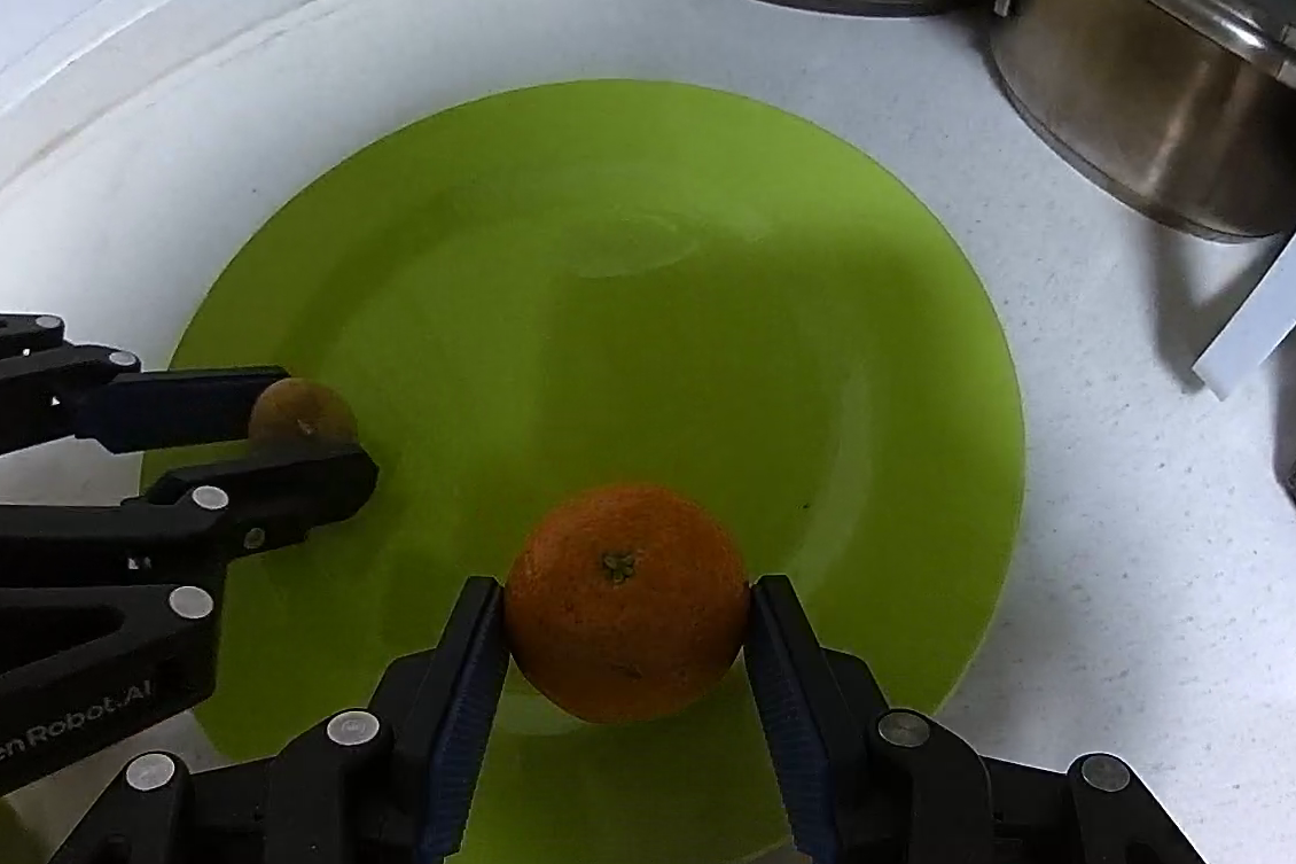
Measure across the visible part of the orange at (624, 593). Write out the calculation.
True size ≈ 3.9 cm
Edge pixels: (607, 486), (646, 721)
Apparent size = √((646 - 607)² + (721 - 486)²) = 238 px
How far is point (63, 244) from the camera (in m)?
0.25
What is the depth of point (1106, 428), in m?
0.16
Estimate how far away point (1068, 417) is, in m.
0.16
